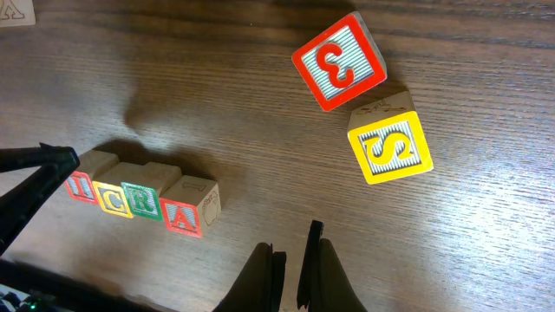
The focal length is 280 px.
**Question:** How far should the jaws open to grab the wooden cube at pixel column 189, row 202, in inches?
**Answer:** roughly 1.8 in

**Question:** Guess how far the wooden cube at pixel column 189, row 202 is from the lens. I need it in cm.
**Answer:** Its depth is about 18.9 cm.

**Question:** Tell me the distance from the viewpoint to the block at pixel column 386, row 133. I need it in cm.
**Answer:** It's 12.4 cm away.

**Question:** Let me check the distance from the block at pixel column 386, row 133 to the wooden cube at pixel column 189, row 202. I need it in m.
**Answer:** That's roughly 0.132 m.

